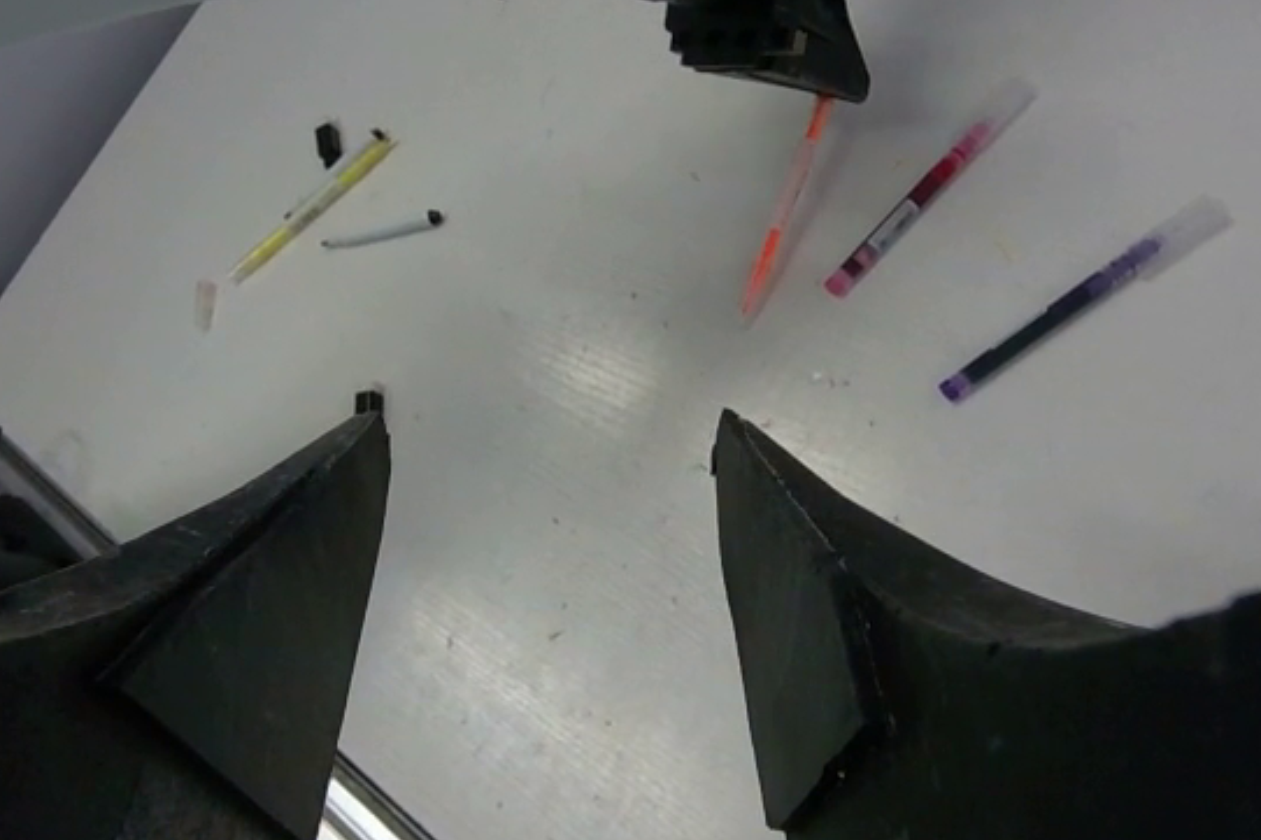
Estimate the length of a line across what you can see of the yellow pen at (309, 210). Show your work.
Real size ≈ 14.5 cm
Edge pixels: (234, 283), (387, 136)
Size in pixels = √((387 - 234)² + (283 - 136)²) = 212 px
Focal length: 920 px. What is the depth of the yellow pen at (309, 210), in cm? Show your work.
Distance = focal length × real size / size in pixels = 920 × 14.5 / 212 = 62.9 cm
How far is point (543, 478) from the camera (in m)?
0.48
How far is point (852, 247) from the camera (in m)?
0.46
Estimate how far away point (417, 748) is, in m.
0.45
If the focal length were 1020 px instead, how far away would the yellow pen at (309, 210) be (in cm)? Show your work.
Distance = focal length × real size / size in pixels = 1020 × 14.5 / 212 = 69.8 cm
